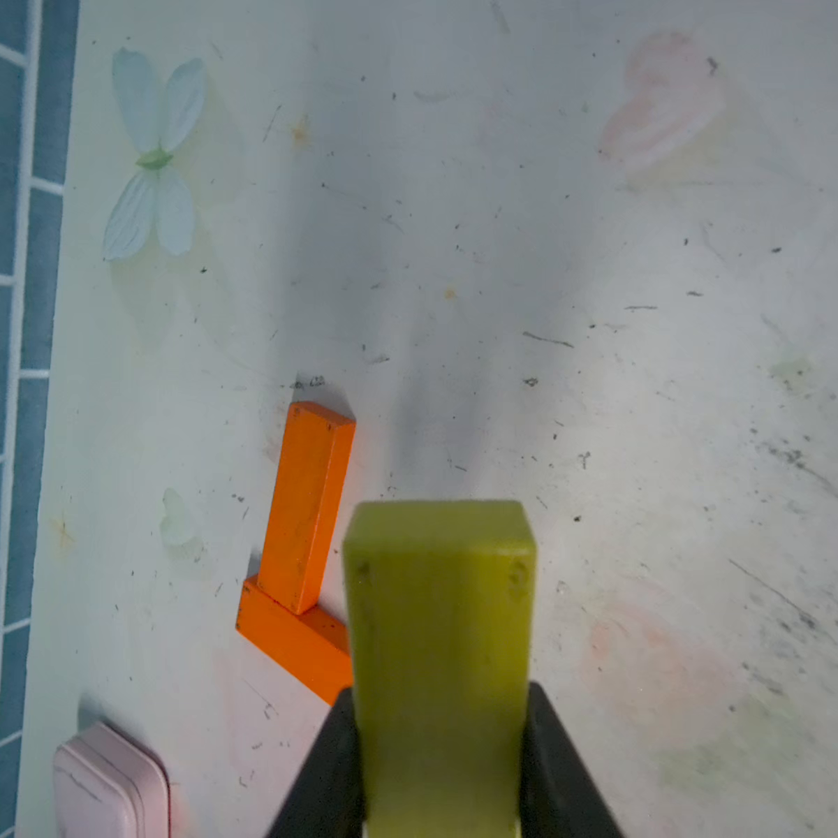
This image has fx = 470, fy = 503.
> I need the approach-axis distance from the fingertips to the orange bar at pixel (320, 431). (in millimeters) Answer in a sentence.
The approach depth from the fingertips to the orange bar at pixel (320, 431) is about 122 millimeters.
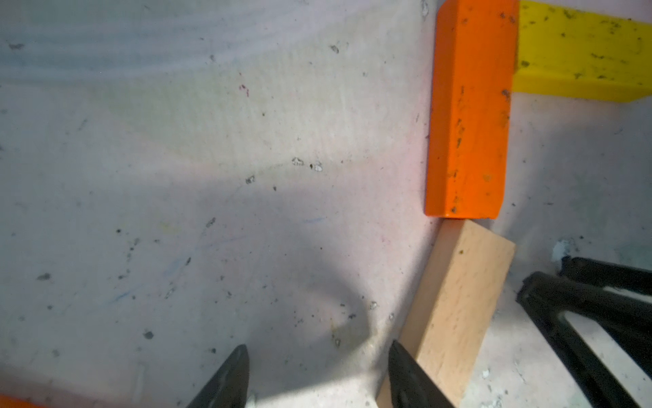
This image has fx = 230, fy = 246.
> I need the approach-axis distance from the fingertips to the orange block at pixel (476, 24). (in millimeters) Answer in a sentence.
The approach depth from the fingertips to the orange block at pixel (476, 24) is about 51 millimeters.
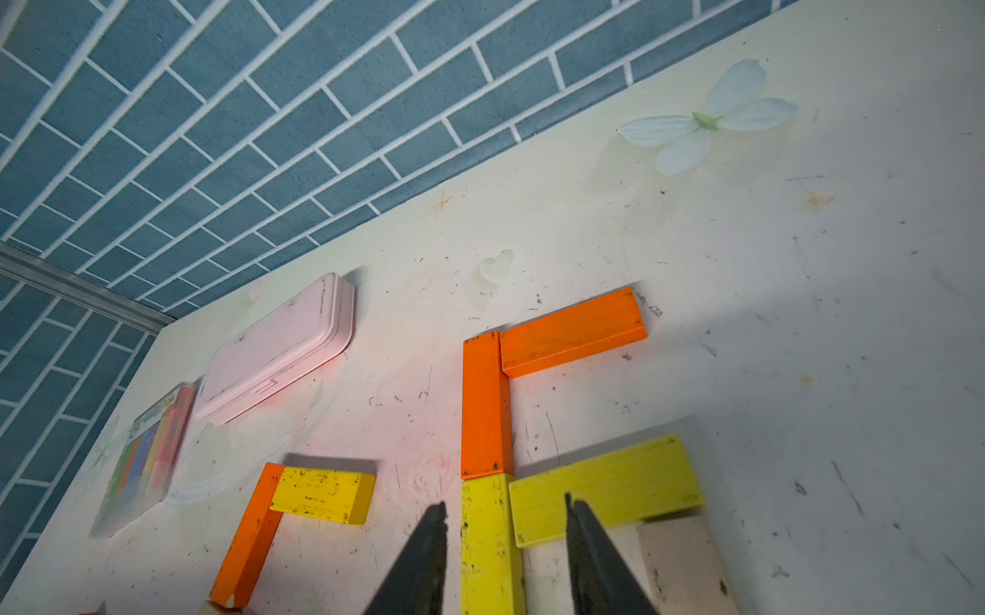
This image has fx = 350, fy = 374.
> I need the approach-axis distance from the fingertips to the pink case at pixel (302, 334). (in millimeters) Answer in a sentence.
The approach depth from the fingertips to the pink case at pixel (302, 334) is about 228 millimeters.
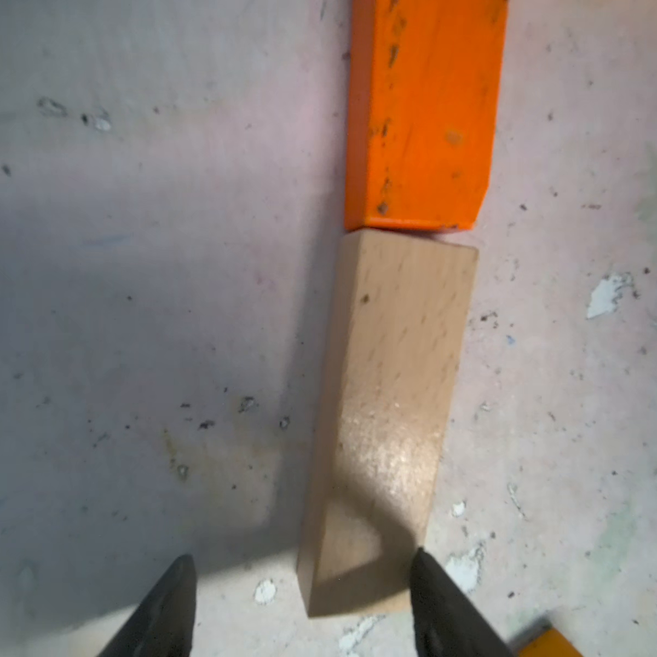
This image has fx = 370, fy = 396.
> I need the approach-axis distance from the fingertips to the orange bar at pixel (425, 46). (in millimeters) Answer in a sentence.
The approach depth from the fingertips to the orange bar at pixel (425, 46) is about 24 millimeters.
